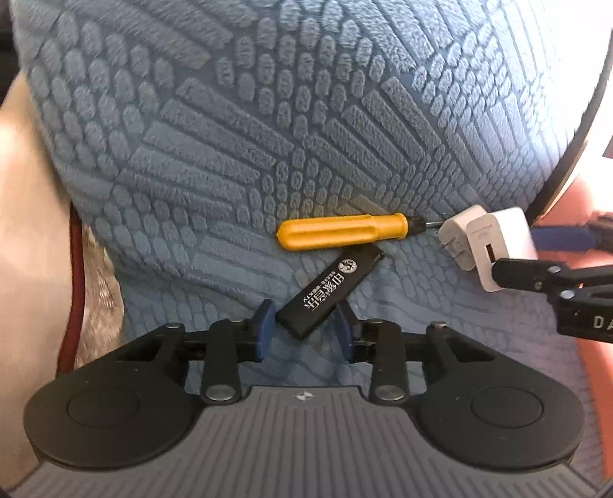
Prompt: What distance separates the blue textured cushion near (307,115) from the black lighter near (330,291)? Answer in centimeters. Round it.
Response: 9 cm

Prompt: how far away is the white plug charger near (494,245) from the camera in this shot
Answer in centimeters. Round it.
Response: 16 cm

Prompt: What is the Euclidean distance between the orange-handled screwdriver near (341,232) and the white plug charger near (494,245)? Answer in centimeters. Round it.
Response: 10 cm

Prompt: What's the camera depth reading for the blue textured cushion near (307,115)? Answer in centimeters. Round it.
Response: 11 cm

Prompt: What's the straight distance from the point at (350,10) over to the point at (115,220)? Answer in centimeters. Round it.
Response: 13 cm

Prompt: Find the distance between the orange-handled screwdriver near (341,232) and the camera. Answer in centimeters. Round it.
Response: 17 cm

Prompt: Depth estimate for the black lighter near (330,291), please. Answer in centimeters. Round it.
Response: 16 cm

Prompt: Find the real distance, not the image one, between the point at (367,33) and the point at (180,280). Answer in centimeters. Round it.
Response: 15 cm

